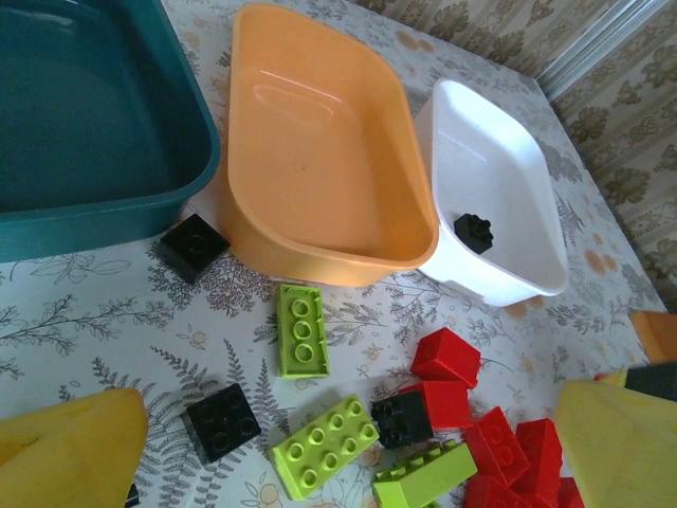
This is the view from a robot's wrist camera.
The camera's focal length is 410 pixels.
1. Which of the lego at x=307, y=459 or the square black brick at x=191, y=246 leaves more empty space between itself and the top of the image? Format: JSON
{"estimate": "the lego"}
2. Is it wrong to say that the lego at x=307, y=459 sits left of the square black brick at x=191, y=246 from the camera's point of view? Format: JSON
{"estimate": "yes"}
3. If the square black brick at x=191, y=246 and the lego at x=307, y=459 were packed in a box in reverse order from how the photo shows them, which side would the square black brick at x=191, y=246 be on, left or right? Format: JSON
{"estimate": "right"}
